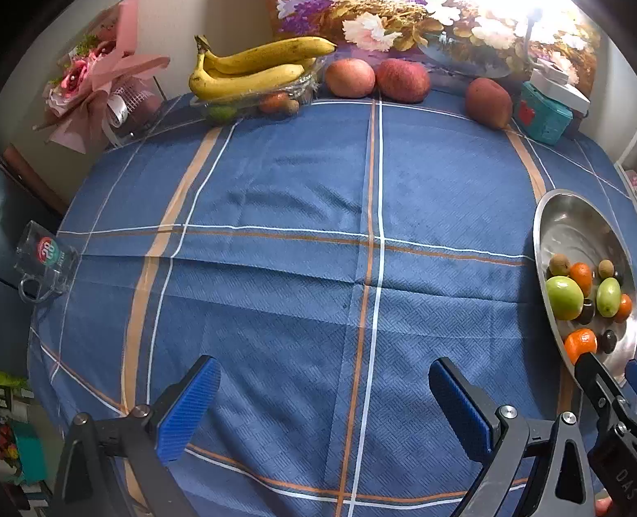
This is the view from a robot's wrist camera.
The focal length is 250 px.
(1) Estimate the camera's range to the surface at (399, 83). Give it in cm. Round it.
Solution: 27
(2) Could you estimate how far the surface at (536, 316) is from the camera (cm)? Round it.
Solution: 16
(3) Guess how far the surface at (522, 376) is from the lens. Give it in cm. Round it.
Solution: 14
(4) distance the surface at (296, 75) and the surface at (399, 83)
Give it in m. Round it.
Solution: 0.14
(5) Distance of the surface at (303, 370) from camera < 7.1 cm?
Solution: No
